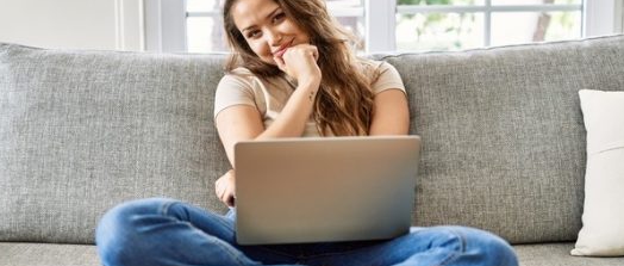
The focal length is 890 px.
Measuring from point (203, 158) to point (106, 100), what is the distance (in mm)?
255

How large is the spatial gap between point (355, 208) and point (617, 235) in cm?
70

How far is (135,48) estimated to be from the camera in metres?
2.60

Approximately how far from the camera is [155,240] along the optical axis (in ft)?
4.47

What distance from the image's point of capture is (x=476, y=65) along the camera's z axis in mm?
2020

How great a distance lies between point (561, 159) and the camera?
193 cm

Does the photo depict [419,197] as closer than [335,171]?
No

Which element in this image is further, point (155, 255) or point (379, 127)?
point (379, 127)

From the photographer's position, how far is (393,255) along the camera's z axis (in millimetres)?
1456

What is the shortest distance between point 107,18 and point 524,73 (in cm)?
122

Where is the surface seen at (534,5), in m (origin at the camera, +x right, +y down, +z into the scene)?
(0.68, -0.39, 2.74)

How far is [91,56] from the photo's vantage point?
6.67ft

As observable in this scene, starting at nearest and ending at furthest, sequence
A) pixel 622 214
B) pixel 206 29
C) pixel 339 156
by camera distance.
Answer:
pixel 339 156 → pixel 622 214 → pixel 206 29

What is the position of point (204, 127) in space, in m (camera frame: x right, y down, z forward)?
(-0.24, -0.01, 1.95)

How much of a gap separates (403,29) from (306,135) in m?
1.01

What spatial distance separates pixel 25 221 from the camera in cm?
191

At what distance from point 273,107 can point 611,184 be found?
713 mm

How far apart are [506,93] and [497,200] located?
0.25 meters

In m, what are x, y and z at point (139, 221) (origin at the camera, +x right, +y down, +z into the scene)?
(-0.27, 0.14, 1.37)

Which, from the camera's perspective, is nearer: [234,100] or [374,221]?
[374,221]

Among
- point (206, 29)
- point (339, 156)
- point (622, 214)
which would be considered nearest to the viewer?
point (339, 156)

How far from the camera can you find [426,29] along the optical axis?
9.04ft

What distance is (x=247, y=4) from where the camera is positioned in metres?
1.89
